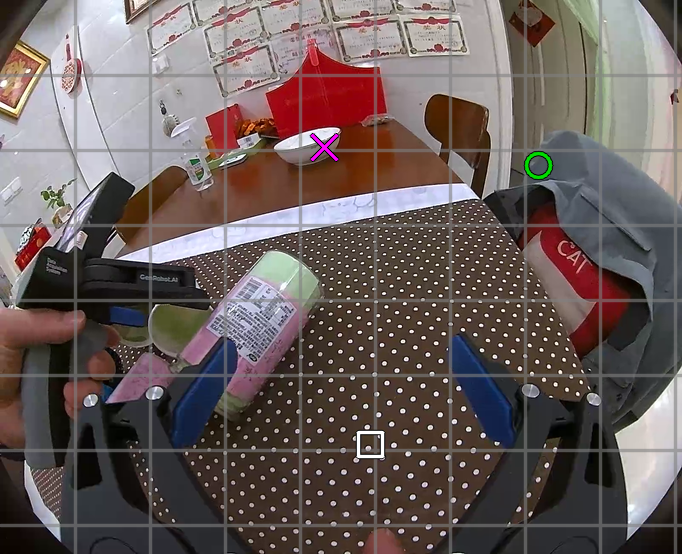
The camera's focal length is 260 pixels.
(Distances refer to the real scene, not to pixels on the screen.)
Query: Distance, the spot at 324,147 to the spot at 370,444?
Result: 56.5 cm
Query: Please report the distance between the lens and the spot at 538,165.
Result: 40.8 cm
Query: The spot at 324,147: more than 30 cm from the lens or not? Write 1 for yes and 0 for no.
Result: 1
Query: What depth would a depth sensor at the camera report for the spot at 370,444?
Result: 14.7 cm
